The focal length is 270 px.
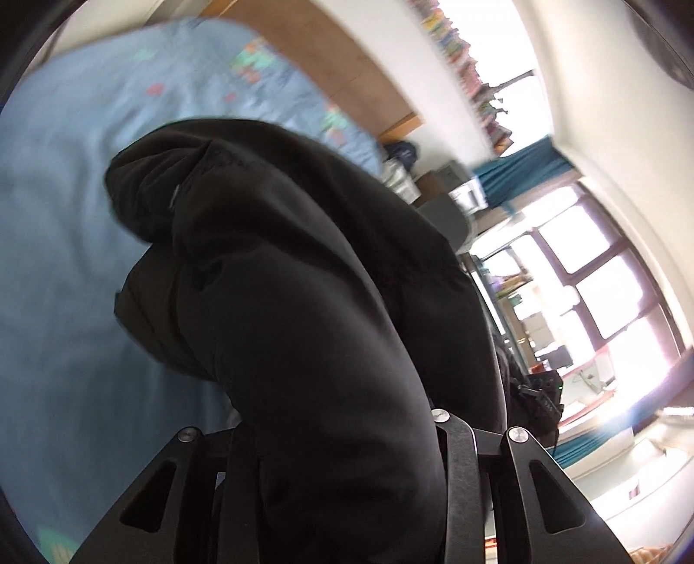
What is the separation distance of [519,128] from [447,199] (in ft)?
4.075

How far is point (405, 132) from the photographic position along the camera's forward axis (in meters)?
1.551

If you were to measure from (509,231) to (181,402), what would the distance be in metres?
2.483

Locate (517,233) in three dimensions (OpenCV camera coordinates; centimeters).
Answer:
(145.8, -54.2, 198.3)

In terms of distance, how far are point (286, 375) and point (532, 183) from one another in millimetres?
2620

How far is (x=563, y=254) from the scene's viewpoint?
1.740 m

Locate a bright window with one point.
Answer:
(599, 278)

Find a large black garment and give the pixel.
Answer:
(295, 278)

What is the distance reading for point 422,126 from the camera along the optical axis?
158.5 cm

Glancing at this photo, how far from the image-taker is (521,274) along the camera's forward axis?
6.012 ft

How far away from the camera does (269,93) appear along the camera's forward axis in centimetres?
82.2

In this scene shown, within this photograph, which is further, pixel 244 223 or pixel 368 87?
pixel 368 87

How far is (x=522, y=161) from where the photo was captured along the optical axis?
5.826 ft

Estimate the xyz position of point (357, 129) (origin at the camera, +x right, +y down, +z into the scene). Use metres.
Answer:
(0.030, -0.964, 1.348)

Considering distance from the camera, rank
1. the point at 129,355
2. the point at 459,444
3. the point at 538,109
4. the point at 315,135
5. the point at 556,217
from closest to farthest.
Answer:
the point at 459,444, the point at 129,355, the point at 315,135, the point at 538,109, the point at 556,217

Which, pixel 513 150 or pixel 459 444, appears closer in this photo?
pixel 459 444

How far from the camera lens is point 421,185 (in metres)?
1.880

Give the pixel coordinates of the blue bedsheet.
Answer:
(57,269)

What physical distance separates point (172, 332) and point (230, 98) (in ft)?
2.644

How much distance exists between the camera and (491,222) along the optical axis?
200.2 centimetres
